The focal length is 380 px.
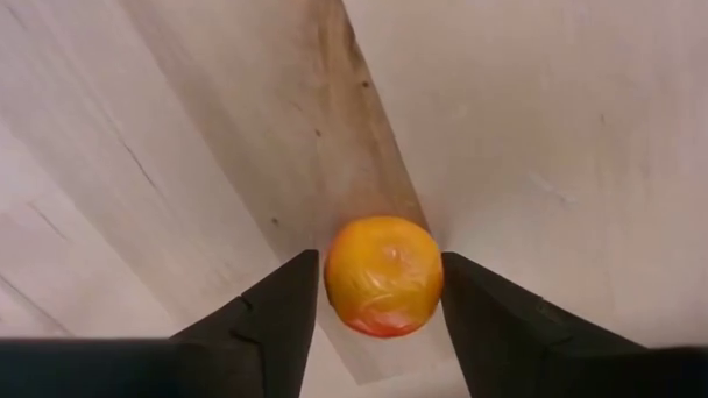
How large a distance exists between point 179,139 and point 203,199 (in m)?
0.019

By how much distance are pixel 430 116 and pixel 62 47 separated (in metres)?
0.093

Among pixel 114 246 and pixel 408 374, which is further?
pixel 408 374

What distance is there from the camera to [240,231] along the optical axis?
0.375 feet

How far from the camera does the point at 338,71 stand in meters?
0.092

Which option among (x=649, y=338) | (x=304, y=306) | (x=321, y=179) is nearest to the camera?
(x=304, y=306)

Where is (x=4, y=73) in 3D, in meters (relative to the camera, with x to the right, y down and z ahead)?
(-0.090, -0.032, 0.095)

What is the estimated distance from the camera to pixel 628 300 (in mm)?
120

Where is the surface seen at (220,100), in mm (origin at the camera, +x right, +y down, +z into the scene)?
(-34, -25, 96)

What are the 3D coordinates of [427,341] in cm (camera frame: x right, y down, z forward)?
(2.6, 5.0, 13.2)

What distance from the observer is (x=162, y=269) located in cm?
12.2

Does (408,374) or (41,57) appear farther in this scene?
(408,374)

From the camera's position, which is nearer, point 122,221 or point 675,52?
point 675,52

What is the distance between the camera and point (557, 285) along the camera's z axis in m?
0.119

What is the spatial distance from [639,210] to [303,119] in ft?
0.317

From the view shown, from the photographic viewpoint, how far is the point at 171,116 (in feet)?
0.324

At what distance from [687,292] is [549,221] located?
0.178ft

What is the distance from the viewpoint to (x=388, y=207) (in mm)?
109

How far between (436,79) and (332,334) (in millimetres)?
91

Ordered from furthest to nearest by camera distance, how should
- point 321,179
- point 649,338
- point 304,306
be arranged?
point 649,338 → point 321,179 → point 304,306

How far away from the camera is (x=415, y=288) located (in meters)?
0.094

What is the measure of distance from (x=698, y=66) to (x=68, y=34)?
0.150 meters

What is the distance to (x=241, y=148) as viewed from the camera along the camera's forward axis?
102mm
